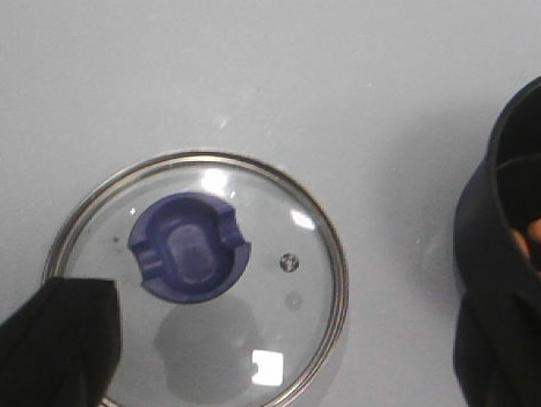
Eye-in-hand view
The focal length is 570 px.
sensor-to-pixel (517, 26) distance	429 millimetres
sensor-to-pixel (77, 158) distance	371 millimetres
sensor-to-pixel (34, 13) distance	426 millimetres
